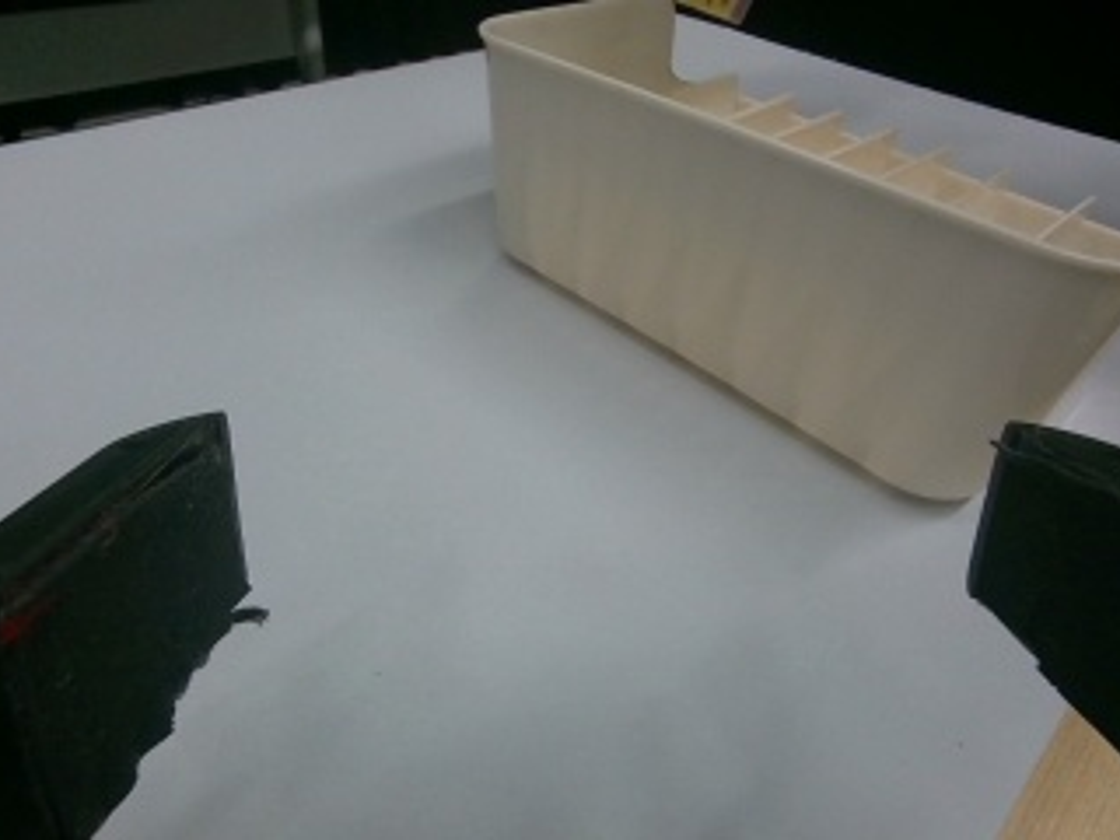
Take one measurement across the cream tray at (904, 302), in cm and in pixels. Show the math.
Physical size ≈ 20.7 cm
Edge pixels: (500, 166), (1107, 335)
Apparent size = √((1107 − 500)² + (335 − 166)²) = 630 px
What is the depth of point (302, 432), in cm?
24.6
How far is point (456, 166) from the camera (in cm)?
41.2
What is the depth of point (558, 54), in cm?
31.2
